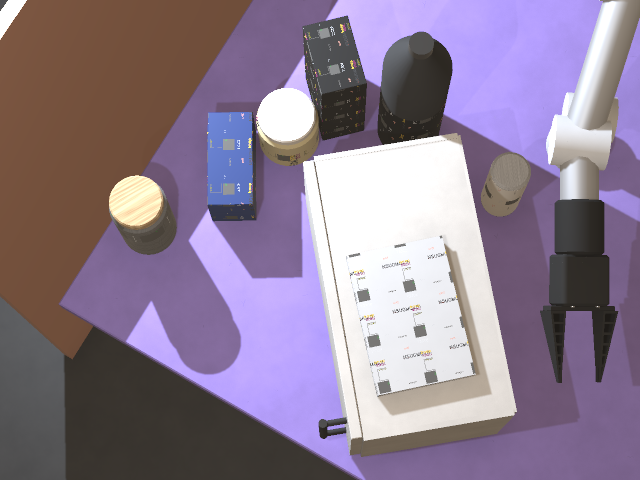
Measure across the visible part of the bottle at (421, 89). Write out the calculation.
Actual size: about 8.4 cm
Endpoints: (381, 86), (447, 92)
Size in pixels = sqrt((447 - 381)^2 + (92 - 86)^2) = 66 px
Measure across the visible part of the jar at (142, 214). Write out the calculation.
Actual size: about 7.3 cm
Endpoints: (117, 227), (167, 202)
Size in pixels = sqrt((167 - 117)^2 + (227 - 202)^2) = 56 px
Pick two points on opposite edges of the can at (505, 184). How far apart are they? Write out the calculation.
Actual size: about 5.1 cm
Endpoints: (487, 176), (523, 192)
Size in pixels = sqrt((523 - 487)^2 + (192 - 176)^2) = 39 px
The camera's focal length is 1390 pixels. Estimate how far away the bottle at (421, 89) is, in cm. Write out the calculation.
Distance from the camera = focal length * actual size / size in pixels = 1390 * 8.4 / 66 = 176.9 cm
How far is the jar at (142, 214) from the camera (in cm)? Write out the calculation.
Distance from the camera = focal length * actual size / size in pixels = 1390 * 7.3 / 56 = 181.2 cm
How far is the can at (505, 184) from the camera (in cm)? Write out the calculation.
Distance from the camera = focal length * actual size / size in pixels = 1390 * 5.1 / 39 = 181.8 cm
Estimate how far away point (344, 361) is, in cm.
169.2
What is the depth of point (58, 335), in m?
2.605
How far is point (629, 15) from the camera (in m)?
1.619
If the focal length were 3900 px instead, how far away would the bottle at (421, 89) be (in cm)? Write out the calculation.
Distance from the camera = focal length * actual size / size in pixels = 3900 * 8.4 / 66 = 496.4 cm
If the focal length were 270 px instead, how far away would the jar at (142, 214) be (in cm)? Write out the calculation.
Distance from the camera = focal length * actual size / size in pixels = 270 * 7.3 / 56 = 35.2 cm
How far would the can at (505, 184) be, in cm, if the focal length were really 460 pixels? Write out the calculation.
Distance from the camera = focal length * actual size / size in pixels = 460 * 5.1 / 39 = 60.2 cm
